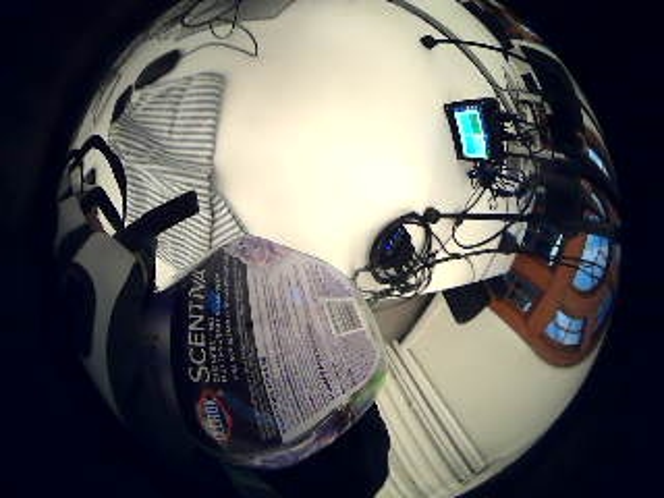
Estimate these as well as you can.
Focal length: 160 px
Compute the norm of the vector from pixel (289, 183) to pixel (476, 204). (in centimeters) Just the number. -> 45.1
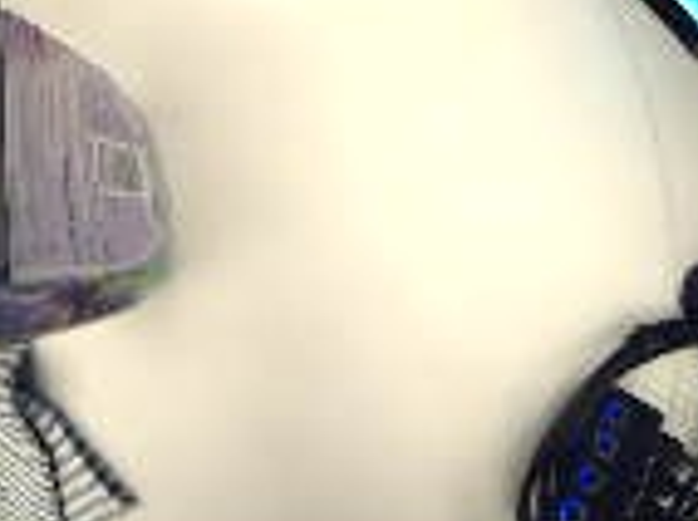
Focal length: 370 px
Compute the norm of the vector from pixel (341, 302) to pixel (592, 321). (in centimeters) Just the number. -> 12.8
